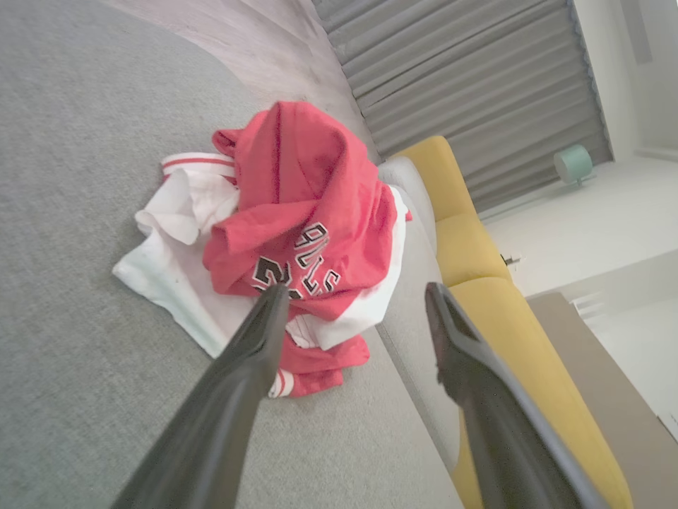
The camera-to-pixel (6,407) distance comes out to 0.12m.
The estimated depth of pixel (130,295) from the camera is 0.17m.
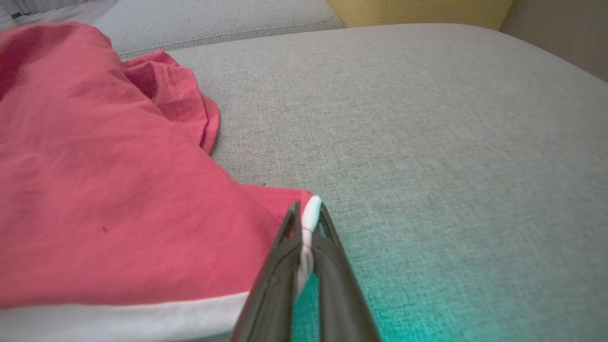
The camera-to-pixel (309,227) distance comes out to 0.09m.
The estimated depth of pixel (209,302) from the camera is 0.08m.
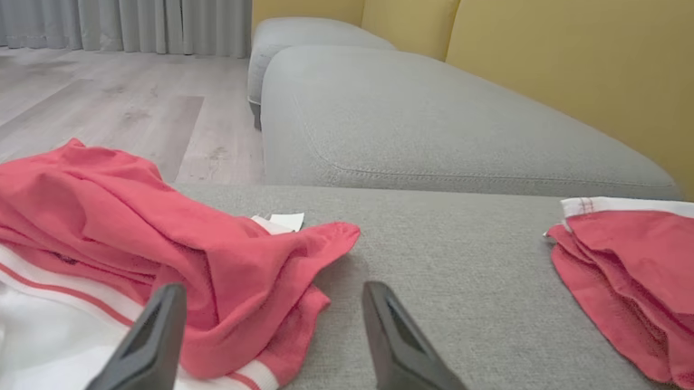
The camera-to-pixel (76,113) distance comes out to 1.79m.
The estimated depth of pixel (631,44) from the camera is 0.90m.
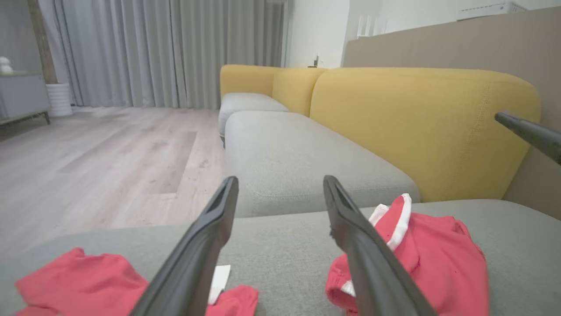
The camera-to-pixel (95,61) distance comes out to 2.80m.
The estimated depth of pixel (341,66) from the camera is 1.74m.
